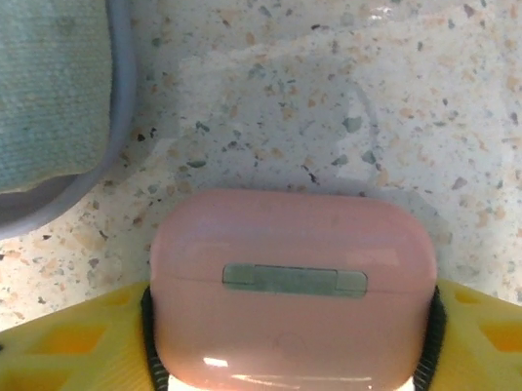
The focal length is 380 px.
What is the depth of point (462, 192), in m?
0.092
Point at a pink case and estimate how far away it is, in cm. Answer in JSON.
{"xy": [289, 289], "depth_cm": 7.2}
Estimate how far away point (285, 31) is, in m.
0.086
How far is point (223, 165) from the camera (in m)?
0.090
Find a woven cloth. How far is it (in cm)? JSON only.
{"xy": [40, 50], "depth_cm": 5.7}
